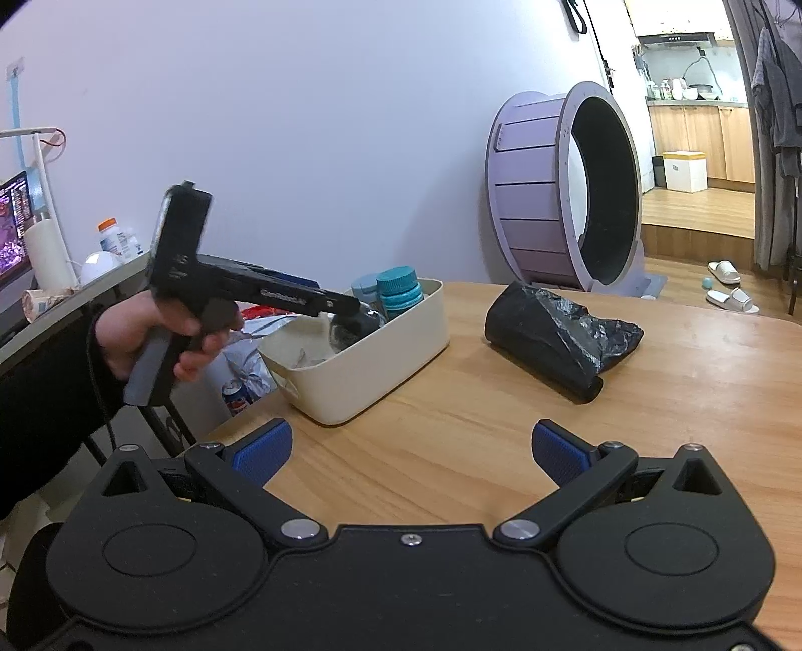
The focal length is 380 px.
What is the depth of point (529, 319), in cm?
35.0
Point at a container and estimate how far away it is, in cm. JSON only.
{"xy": [332, 389], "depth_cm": 32.3}
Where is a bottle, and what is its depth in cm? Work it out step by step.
Location: (399, 288)
Endpoints: (380, 298), (418, 283)
Size in pixels = sqrt((418 - 380)**2 + (298 - 283)**2) = 41 px
Actual size ~ 4.5 cm
Depth = focal length * actual size / size in pixels = 380 * 4.5 / 41 = 41.7 cm
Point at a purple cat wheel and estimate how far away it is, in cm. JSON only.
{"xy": [536, 125], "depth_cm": 97.8}
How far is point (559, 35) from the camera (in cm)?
139.9
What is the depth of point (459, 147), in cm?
117.1
